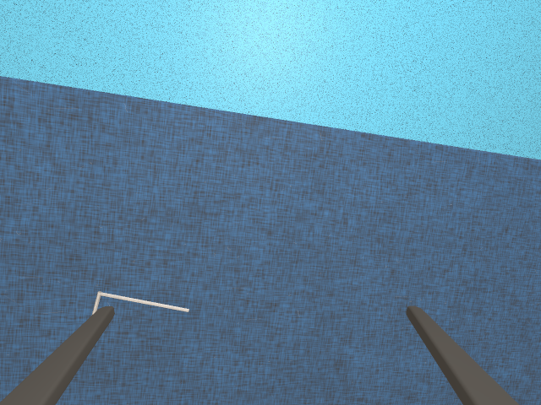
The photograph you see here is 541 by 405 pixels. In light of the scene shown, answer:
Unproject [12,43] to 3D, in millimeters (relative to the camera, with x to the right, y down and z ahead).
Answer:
(-646, -399, 779)

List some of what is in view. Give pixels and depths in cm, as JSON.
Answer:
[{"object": "hex key", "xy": [133, 300], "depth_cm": 29.8}]

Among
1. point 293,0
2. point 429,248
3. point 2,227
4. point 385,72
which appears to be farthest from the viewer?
point 385,72

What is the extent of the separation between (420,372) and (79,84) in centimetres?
95.7

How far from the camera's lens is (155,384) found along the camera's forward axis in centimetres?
31.2

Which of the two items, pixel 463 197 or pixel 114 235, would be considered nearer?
pixel 114 235

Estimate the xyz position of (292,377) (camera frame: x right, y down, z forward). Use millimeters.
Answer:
(24, 190, 337)

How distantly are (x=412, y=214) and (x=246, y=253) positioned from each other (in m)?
0.187

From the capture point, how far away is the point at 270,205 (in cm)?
31.5

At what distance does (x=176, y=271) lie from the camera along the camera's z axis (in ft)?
1.001

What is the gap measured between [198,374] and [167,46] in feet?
2.691

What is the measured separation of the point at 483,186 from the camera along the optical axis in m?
0.357

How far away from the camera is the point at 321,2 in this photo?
0.903 metres

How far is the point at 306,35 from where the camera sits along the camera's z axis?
0.904 meters

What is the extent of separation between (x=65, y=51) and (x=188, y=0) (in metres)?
0.348

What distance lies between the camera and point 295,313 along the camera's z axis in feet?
1.086

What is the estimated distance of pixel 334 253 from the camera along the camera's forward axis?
0.332 metres

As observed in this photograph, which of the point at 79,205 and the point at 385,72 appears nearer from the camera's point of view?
the point at 79,205
